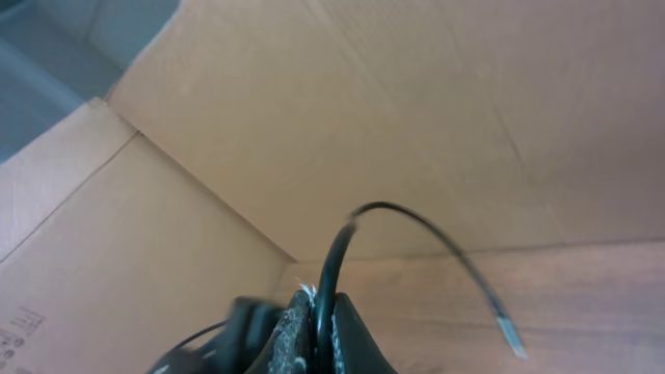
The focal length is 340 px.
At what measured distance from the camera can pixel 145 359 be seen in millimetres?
884

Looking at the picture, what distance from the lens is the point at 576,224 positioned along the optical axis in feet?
1.933

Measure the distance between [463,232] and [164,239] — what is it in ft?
2.633

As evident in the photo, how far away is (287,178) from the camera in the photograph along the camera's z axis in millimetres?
810

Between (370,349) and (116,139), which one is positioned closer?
(370,349)

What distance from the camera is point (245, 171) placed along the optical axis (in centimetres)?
85.7

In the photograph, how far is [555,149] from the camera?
0.496 meters

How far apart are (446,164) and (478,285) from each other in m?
0.295

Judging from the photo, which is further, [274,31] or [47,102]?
[47,102]

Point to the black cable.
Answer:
(328, 270)

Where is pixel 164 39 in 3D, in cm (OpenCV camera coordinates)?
(-30.6, -27.0, 62.2)

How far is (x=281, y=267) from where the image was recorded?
1.232 metres

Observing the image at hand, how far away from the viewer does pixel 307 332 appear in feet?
0.231

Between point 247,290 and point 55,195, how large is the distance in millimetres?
599

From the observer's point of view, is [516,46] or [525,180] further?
[525,180]

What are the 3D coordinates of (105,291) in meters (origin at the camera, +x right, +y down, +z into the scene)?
(-0.571, 0.271, 0.850)

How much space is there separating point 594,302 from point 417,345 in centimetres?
33.3

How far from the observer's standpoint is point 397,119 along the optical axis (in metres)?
0.563
